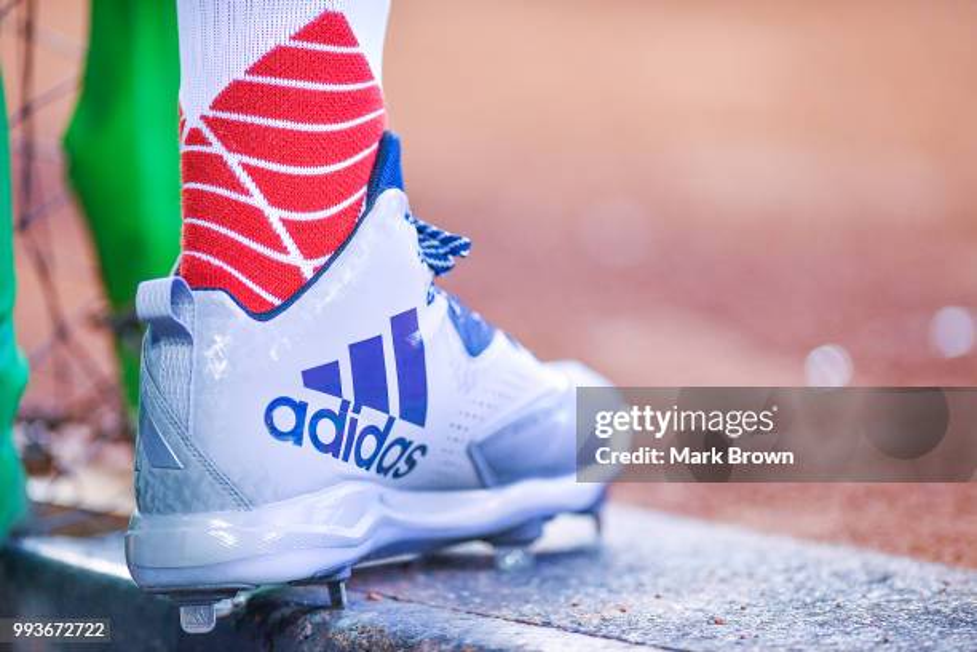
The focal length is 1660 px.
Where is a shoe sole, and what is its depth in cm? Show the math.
Pixel: (337, 532)
Endpoints: (126, 556), (601, 494)
Size in pixels = √((601 − 126)² + (556 − 494)²) = 479 px
True size ≈ 23.5 cm
Depth = focal length × true size ÷ size in pixels = 1660 × 23.5 ÷ 479 = 81.4 cm
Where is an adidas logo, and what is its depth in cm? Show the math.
Pixel: (366, 393)
Endpoints: (294, 445), (423, 360)
Size in pixels = √((423 − 294)² + (445 − 360)²) = 154 px
True size ≈ 7.8 cm
Depth = focal length × true size ÷ size in pixels = 1660 × 7.8 ÷ 154 = 84.1 cm
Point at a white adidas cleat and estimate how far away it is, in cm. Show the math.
Pixel: (342, 422)
Endpoints: (136, 480), (596, 374)
Size in pixels = √((596 − 136)² + (480 − 374)²) = 472 px
True size ≈ 23.6 cm
Depth = focal length × true size ÷ size in pixels = 1660 × 23.6 ÷ 472 = 83.0 cm
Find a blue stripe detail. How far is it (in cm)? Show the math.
Pixel: (411, 366)
Endpoints: (404, 312), (417, 424)
Size in pixels = √((417 − 404)² + (424 − 312)²) = 113 px
True size ≈ 5.8 cm
Depth = focal length × true size ÷ size in pixels = 1660 × 5.8 ÷ 113 = 85.2 cm
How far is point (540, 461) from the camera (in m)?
0.974
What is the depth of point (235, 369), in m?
0.804
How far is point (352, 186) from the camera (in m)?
0.847
